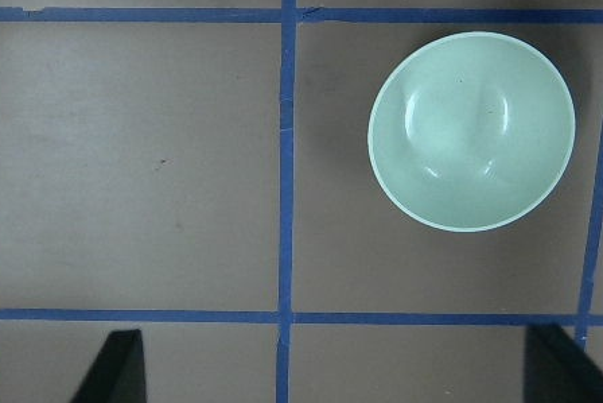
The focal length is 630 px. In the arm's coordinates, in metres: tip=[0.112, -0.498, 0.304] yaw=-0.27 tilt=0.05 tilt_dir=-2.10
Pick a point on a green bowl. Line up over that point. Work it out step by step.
Green bowl: pixel (471, 127)
Spot straight below the gripper: (306, 126)
Offset right in the image ≈ 0.120 m
Offset up in the image ≈ -0.002 m
Image right, in the arm's axes = (cos(yaw), sin(yaw)) = (cos(-0.27), sin(-0.27)) = (0.964, -0.267)
Image up, in the arm's axes = (-sin(yaw), cos(yaw)) = (0.267, 0.964)
Move = offset right × image right + offset up × image up = 0.120 × (0.964, -0.267) + (-0.002) × (0.267, 0.964) = (0.115, -0.034) m
New position = tip + move = (0.112, -0.498) + (0.115, -0.034) = (0.227, -0.532) m
Distance to move = √(0.115² + (-0.034)²) = 0.120 m
Lined up before moving (within 0.02 m)? 0.120 ≥ 0.02, so no
